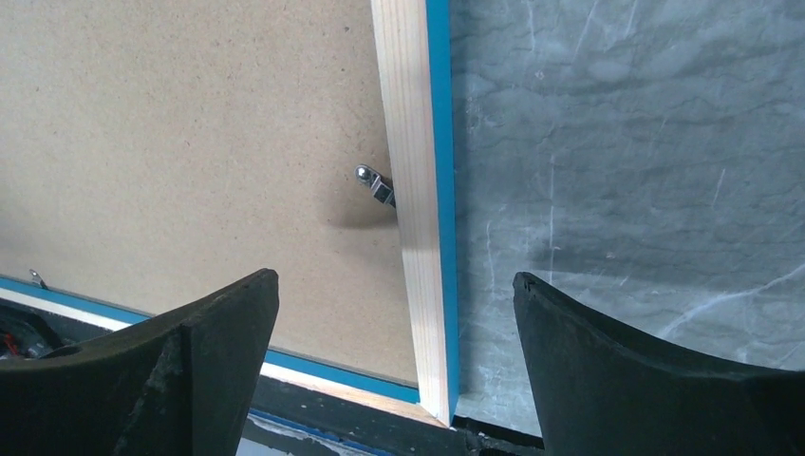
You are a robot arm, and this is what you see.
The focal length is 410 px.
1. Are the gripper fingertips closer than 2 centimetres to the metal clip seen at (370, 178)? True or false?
false
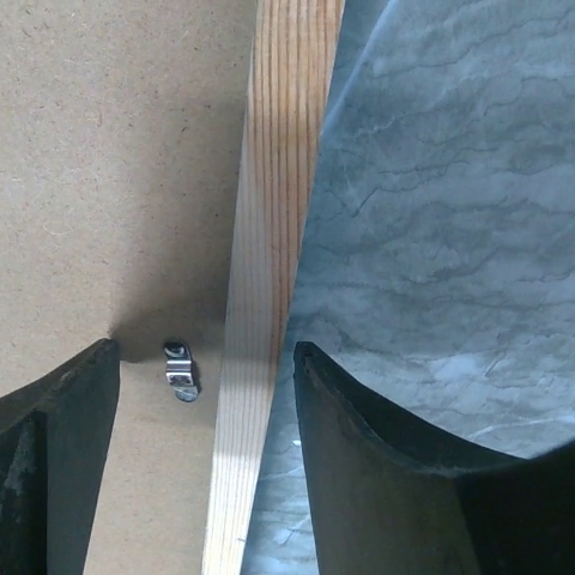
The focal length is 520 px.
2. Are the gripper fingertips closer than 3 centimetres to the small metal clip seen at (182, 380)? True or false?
true
